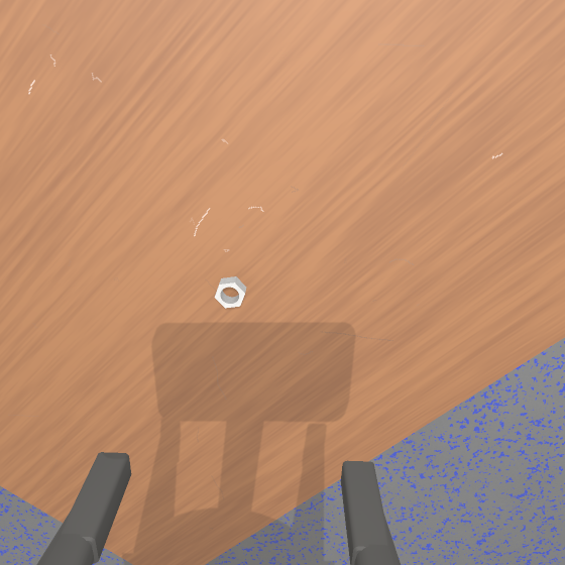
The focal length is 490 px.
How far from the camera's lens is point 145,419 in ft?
0.687

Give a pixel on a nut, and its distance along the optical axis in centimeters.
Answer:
(230, 300), 17.8 centimeters

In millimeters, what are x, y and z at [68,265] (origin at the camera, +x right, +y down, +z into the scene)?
(-77, -6, 177)

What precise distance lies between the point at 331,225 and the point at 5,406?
0.157 meters

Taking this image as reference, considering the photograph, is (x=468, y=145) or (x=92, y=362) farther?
(x=92, y=362)

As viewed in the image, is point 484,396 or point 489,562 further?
point 489,562

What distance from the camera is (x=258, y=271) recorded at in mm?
175

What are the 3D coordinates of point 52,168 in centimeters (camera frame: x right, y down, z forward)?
(-7.5, -3.7, 16.1)

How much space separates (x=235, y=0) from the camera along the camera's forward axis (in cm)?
13.7

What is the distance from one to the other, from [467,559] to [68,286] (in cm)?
22.8

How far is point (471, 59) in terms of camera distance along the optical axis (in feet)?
0.465

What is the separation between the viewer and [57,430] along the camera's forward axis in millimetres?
214

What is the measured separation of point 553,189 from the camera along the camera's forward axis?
15.8 cm

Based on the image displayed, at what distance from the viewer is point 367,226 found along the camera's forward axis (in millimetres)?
166

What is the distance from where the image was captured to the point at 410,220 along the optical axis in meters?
0.165

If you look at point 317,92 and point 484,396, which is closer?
point 317,92

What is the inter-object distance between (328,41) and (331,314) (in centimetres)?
9.1

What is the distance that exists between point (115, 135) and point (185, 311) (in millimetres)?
66
